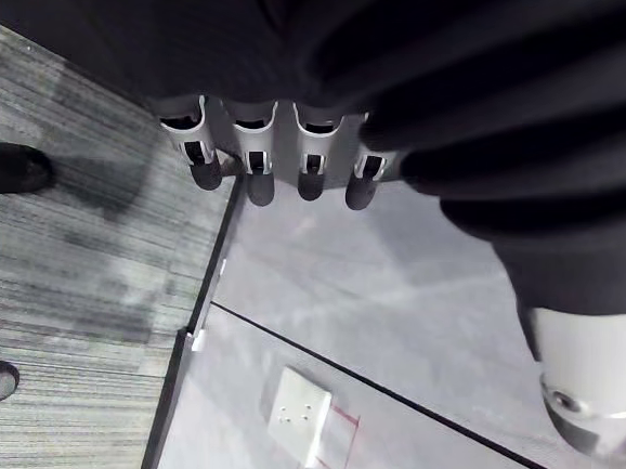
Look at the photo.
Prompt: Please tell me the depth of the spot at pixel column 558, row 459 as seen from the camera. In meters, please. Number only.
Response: 0.175

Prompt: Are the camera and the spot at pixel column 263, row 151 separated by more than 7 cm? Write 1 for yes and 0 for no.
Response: 1

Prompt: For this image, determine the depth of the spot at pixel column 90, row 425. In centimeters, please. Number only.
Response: 56.2

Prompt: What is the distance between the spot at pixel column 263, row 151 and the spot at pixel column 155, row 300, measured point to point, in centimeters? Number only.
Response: 58.7

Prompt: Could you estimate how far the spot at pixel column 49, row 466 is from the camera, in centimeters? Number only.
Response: 52.9

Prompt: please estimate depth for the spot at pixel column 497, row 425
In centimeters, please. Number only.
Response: 20.5

